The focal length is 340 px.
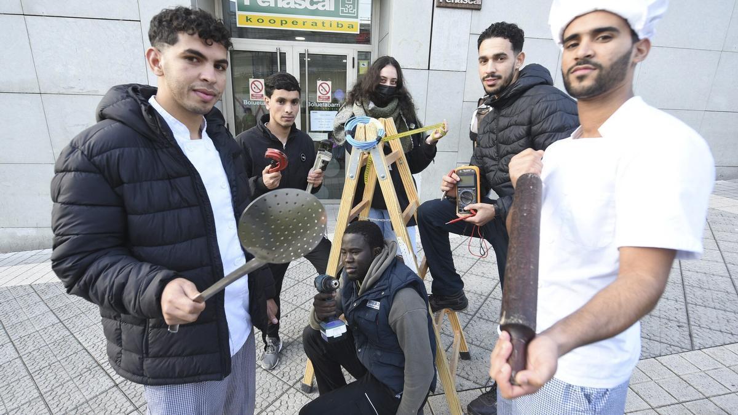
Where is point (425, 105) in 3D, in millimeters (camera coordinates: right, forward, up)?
(924, 5648, 1676)

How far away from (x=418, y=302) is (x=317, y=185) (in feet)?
4.34

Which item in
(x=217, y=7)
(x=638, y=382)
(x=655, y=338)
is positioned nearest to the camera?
(x=638, y=382)

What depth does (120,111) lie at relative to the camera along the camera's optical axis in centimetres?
124

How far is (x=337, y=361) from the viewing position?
2.22 meters

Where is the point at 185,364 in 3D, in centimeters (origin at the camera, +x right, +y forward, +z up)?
(-70, 132, -60)

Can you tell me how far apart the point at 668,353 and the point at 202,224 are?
3.69 metres

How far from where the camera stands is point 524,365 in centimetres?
62

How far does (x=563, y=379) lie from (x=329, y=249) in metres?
2.06

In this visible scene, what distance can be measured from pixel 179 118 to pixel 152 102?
0.37 feet

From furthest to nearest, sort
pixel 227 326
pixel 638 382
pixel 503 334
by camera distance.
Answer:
pixel 638 382
pixel 227 326
pixel 503 334

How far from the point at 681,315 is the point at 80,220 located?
4709mm

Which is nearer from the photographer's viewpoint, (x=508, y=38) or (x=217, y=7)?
(x=508, y=38)

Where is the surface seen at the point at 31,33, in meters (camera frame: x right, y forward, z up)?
(-4.38, 4.46, 2.26)

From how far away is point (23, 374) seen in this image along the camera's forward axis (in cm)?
261

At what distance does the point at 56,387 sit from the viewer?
2.50m

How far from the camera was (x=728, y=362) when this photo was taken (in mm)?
2768

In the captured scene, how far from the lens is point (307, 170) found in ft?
9.64

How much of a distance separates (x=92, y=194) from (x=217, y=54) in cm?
71

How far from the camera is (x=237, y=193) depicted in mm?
1560

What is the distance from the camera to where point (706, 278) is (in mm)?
4082

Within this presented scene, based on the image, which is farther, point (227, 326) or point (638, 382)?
point (638, 382)
